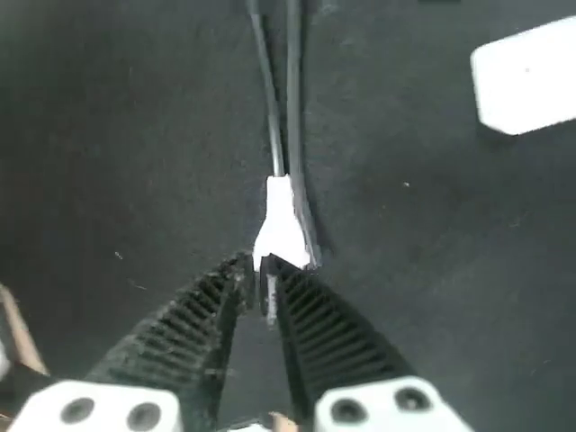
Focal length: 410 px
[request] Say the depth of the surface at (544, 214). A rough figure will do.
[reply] about 0.18 m
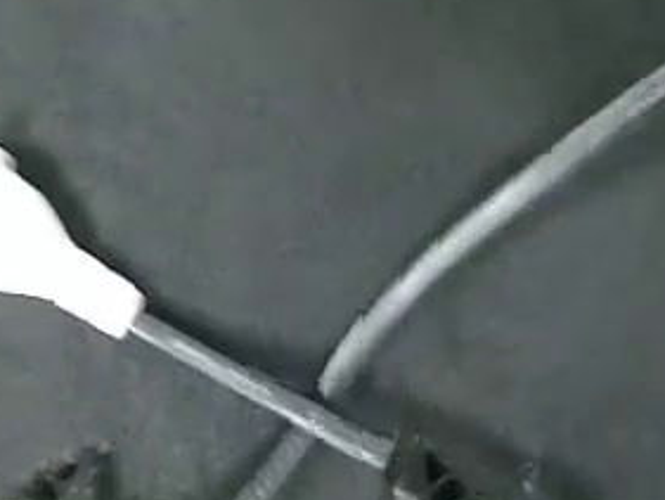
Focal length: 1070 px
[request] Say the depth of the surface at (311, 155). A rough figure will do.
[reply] about 0.19 m
